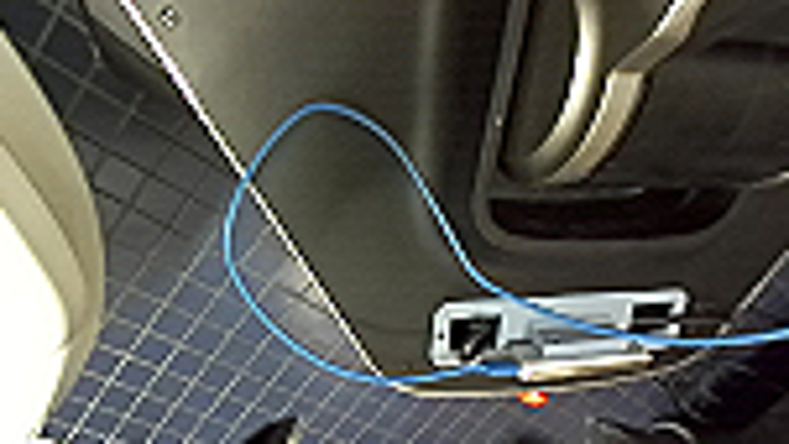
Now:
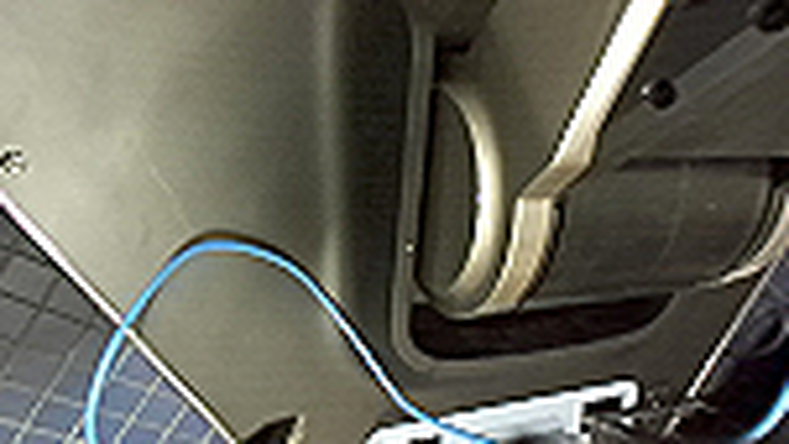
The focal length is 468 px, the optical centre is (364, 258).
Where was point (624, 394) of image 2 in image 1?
[675, 301]
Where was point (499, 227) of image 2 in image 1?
[589, 93]
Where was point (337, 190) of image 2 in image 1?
[434, 69]
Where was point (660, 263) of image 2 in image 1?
[737, 140]
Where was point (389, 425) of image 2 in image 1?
[455, 300]
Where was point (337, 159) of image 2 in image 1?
[437, 38]
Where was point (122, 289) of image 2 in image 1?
[247, 142]
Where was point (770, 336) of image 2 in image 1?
out of view
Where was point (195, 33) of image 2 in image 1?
out of view
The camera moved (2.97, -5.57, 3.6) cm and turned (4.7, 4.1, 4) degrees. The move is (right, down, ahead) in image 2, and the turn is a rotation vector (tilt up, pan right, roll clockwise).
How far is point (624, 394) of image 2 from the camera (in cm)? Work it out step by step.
In image 1: (675, 301)
Lens distortion: small
Corrected for the turn = (675, 301) rotated by (-4.7, -4.1, -4) degrees = (635, 317)
Shift in y = 317 − 394 = -77 px
Pixels from centre = 317 − 258 = 59 px
Depth = (focal length × move down − pixels from centre × move ahead) / shift = (468 × (-5.57) − 59 × 3.6) / (-77) = (-2606.76 − 212.4) / (-77) = -2819.16 / (-77) = 36.6 cm
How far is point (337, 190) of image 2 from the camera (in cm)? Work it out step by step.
In image 1: (434, 69)
Lens distortion: small
Corrected for the turn = (434, 69) rotated by (-4.7, -4.1, -4) degrees = (387, 110)
Shift in y = 110 − 190 = -80 px
Pixels from centre = 110 − 258 = -148 px
Depth = (focal length × move down − pixels from centre × move ahead) / shift = (468 × (-5.57) − (-148) × 3.6) / (-80) = (-2606.76 − (-532.8)) / (-80) = -2073.96 / (-80) = 25.9 cm
